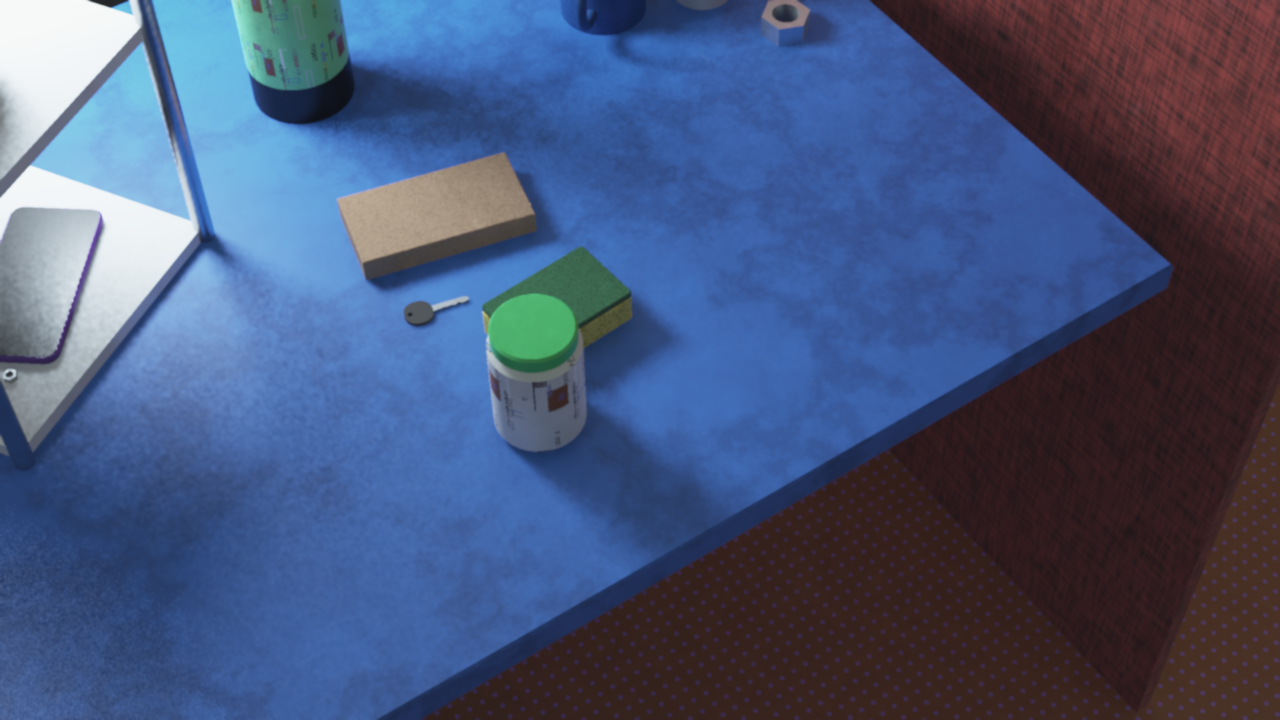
Give the 3D distance separating the box at pixel (436, 215) and the key at pixel (427, 311). Answer in m. Round it. Return JSON. -> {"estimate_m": 0.1}
Give the 3D distance separating the surface at (679, 474) and the phone at pixel (43, 278). Answer in m. Round it. Return JSON. -> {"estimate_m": 0.5}
Give the 3D distance separating the nut at pixel (782, 15) and the surface at (335, 372). Answer in m. Round it. Return JSON. -> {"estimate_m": 0.5}
Give the 3D distance separating the surface at (698, 434) and the surface at (74, 177). Answer in m. Round it. Return JSON. -> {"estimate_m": 0.6}
Give the 3D distance separating the surface at (518, 294) and the surface at (591, 27). Answer in m. Round it. Return JSON. -> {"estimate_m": 0.3}
Estimate the camera's range to the surface at (698, 434). Answer in m. Round it. Return JSON. -> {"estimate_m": 1.4}
Judge whether the phone at pixel (43, 278) lies more than 3 meters away from the camera. Return JSON. -> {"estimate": false}
